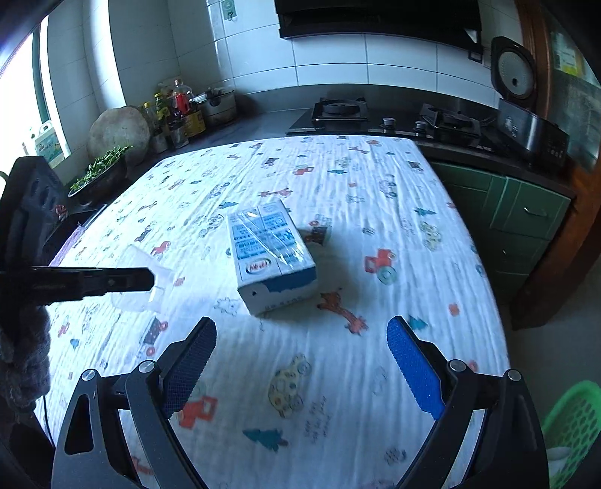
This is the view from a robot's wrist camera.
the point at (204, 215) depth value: 0.330m
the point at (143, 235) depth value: 0.325m
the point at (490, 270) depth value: 0.721m
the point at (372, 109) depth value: 0.845m
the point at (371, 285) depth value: 0.208m
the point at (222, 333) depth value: 0.190m
